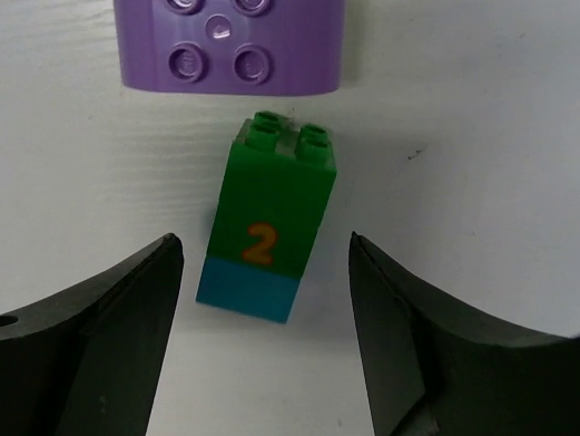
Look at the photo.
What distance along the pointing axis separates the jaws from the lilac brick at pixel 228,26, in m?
About 0.018m
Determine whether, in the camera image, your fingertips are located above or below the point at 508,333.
Above
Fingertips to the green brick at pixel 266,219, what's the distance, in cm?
About 1.7cm
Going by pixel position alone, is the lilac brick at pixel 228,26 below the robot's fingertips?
No
